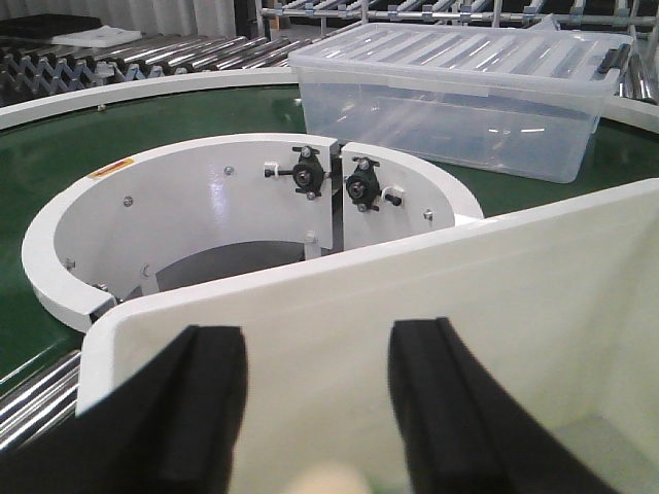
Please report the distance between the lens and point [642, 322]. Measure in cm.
around 38.5 centimeters
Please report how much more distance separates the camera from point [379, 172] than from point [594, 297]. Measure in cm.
around 57.7 centimeters
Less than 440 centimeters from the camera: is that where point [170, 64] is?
yep
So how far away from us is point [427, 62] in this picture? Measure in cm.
around 98.6 centimeters
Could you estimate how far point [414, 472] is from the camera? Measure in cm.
around 9.6 centimeters
